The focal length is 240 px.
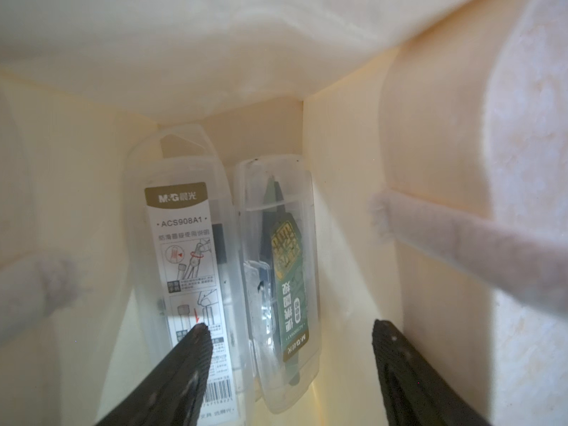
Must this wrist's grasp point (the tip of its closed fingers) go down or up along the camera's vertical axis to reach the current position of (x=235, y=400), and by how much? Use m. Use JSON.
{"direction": "down", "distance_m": 0.037}

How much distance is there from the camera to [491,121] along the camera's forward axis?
235 millimetres

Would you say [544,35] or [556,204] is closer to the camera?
[544,35]

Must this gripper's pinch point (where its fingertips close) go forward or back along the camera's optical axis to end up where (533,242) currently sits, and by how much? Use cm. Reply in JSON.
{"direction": "back", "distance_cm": 5.0}

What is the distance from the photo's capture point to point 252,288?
4.49 inches

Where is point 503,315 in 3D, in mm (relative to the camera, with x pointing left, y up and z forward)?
(-276, -120, 297)

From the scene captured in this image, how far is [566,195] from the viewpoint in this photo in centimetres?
28.9

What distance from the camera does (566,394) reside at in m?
0.357

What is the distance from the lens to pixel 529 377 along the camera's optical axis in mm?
327

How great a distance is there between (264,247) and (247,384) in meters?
0.065

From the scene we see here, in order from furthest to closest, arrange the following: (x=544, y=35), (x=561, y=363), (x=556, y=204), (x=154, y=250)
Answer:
(x=561, y=363)
(x=556, y=204)
(x=544, y=35)
(x=154, y=250)

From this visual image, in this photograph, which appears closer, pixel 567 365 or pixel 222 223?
pixel 222 223

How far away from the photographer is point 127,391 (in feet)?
0.329

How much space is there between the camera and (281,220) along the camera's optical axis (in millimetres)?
121

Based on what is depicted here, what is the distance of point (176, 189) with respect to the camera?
0.315 feet

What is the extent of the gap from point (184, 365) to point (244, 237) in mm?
50

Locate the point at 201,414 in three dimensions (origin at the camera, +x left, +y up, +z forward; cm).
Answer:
(3.8, -8.7, 11.4)

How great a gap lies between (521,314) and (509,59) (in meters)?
0.292

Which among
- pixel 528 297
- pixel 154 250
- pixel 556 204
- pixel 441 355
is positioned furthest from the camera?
pixel 556 204

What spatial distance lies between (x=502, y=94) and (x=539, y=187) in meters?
0.121

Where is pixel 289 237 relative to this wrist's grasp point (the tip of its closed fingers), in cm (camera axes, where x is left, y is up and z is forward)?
(-0.1, 3.6, 2.7)

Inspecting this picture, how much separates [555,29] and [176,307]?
1.366 feet

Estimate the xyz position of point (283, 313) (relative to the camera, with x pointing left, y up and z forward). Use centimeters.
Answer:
(0.0, -4.7, 12.2)

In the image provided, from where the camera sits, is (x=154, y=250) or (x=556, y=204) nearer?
(x=154, y=250)

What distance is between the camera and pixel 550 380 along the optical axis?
341 mm

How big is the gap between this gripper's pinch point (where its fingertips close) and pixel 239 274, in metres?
0.034

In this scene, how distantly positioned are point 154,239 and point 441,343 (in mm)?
106
